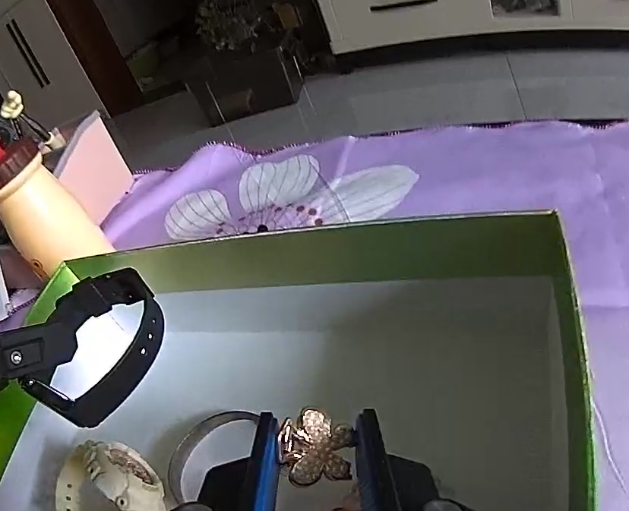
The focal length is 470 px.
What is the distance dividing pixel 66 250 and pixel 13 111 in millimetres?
137

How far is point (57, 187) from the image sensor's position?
0.331 meters

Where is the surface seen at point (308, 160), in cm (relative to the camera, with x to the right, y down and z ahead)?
(-0.5, -8.2, 39.9)

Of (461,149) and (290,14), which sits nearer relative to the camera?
(461,149)

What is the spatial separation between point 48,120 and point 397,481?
3.144 metres

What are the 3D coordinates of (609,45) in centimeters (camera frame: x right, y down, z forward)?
(106.7, -80.8, 134.3)

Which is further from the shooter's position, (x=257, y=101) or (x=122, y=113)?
(x=122, y=113)

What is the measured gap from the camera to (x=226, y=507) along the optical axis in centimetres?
8.0

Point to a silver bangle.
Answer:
(205, 430)

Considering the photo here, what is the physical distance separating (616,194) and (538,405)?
16.8cm

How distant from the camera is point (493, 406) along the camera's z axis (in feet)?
0.618

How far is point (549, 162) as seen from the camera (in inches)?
11.96

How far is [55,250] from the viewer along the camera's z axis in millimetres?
331

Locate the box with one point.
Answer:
(563, 288)

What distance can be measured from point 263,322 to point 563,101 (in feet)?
4.264

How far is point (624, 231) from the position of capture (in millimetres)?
237

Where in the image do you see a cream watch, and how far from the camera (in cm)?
[108,482], 17.8 cm

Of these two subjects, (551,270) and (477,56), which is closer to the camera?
(551,270)

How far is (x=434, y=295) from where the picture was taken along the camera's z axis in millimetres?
211

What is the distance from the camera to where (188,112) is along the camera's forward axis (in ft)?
6.580

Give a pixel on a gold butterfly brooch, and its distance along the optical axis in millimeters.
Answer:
(317,448), 119 millimeters
